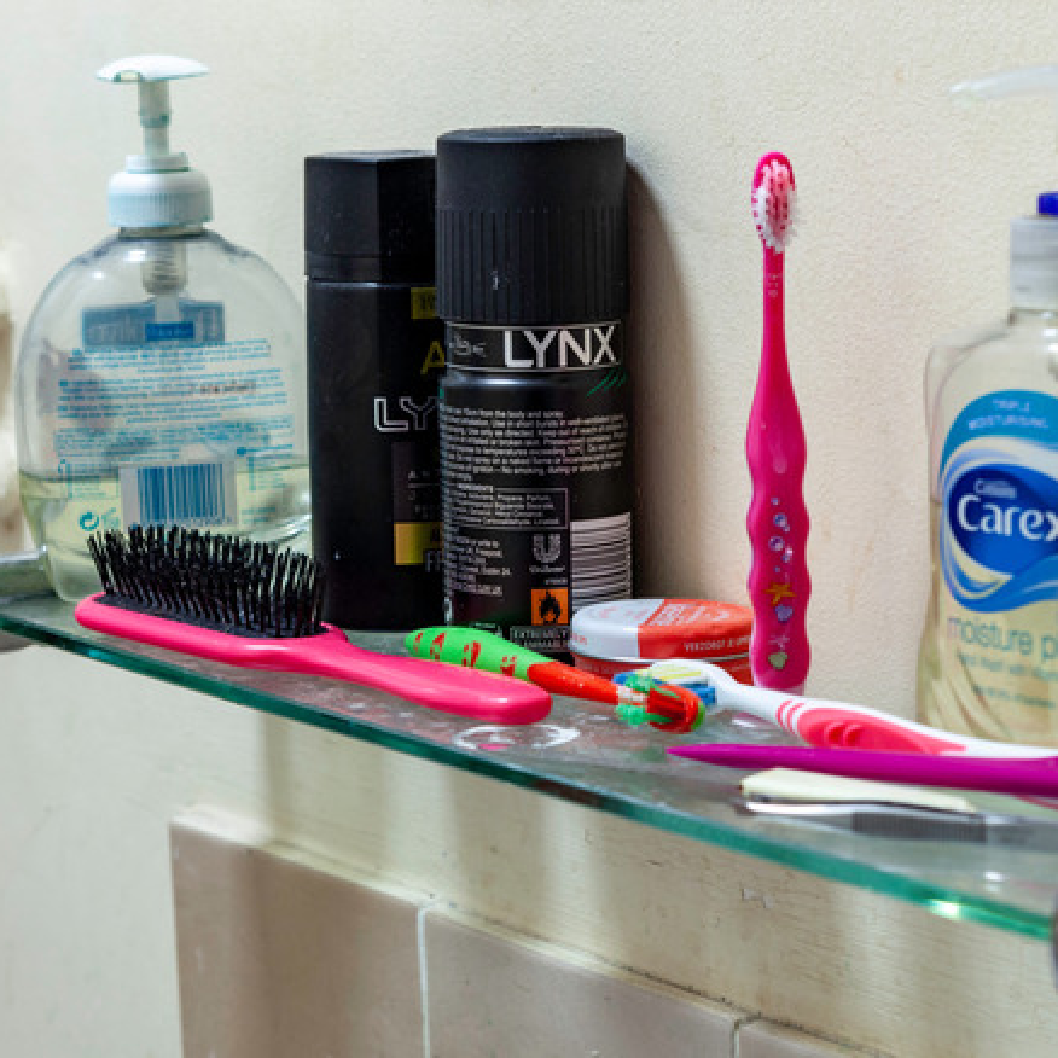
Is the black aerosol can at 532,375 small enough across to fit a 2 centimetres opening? No
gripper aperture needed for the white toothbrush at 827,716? Roughly 1.2 centimetres.
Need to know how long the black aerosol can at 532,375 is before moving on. 15.6 centimetres.
